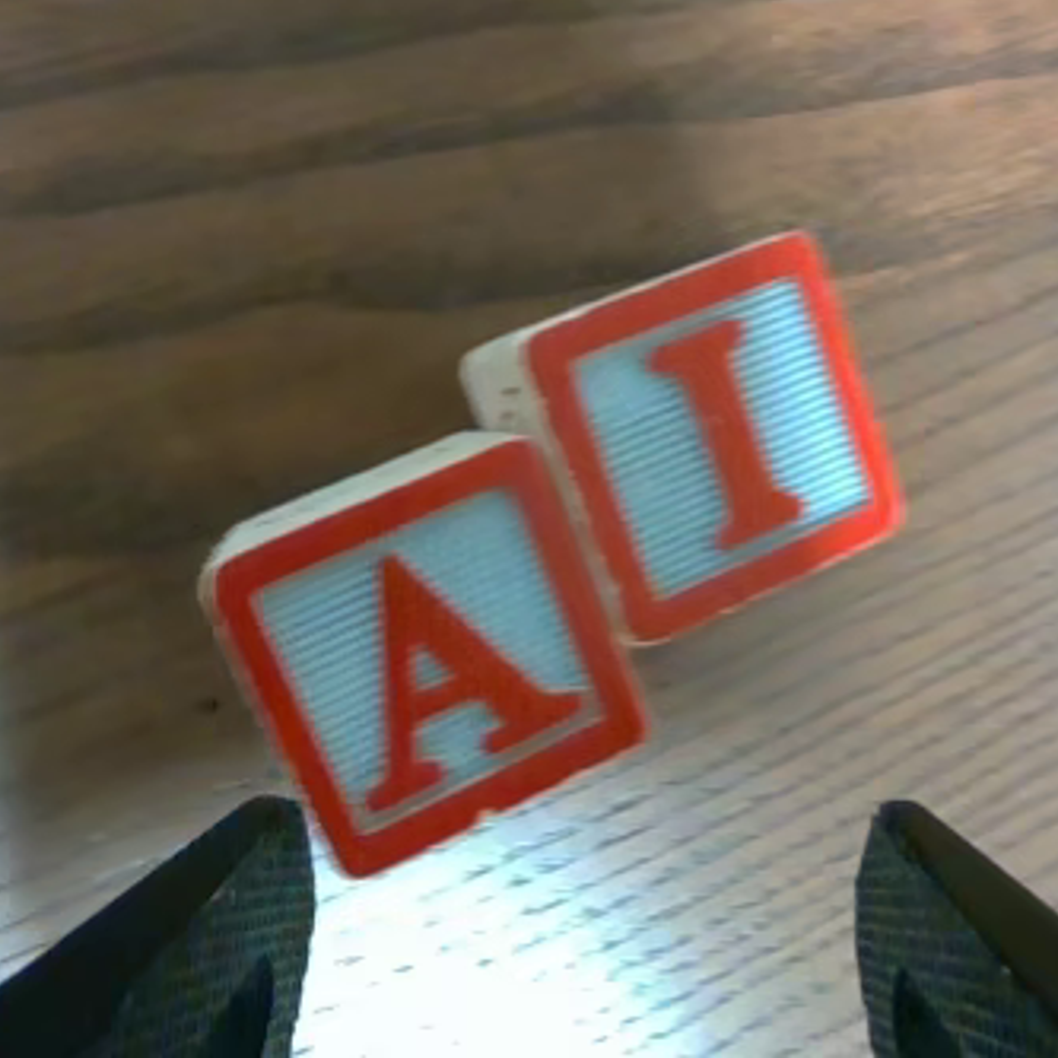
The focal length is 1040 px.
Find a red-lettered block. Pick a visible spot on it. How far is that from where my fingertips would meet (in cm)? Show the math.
Where the fingertips would meet: pixel (565, 854), depth ~ 9.5 cm
Red-lettered block: pixel (401, 602), depth ~ 8.6 cm
Ahead = object depth - fingertip depth = 8.6 - 9.5 = -0.9 cm
Right of the fingertips ~ -1.3 cm
Down from the fingertips ~ -2.4 cm
Straight-line distance = sqrt(ahead**2 + right**2 + down**2) = sqrt((-0.9)**2 + (-1.3)**2 + (-2.4)**2) = 2.9 cm
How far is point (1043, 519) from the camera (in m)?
0.14
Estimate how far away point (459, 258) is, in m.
0.12
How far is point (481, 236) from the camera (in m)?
0.12
